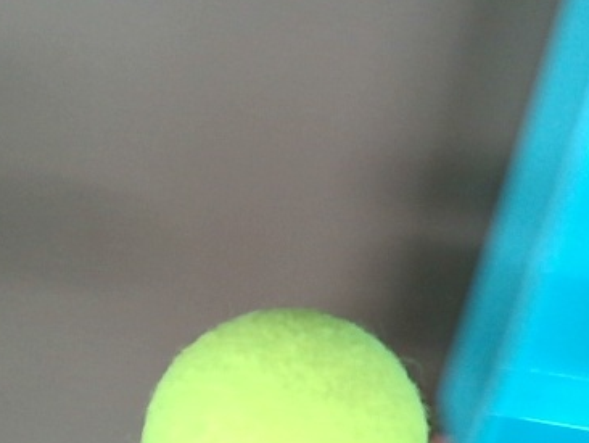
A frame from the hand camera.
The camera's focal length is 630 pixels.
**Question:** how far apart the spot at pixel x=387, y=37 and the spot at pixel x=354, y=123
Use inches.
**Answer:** ~2.0 inches

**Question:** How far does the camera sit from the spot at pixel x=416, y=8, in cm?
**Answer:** ~34.8 centimetres

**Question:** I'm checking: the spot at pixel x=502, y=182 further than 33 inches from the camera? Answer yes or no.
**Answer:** no

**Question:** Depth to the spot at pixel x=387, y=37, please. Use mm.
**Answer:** ~354 millimetres

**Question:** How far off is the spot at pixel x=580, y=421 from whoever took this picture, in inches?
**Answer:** ~16.7 inches

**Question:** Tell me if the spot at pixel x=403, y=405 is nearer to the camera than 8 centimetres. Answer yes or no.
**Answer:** no

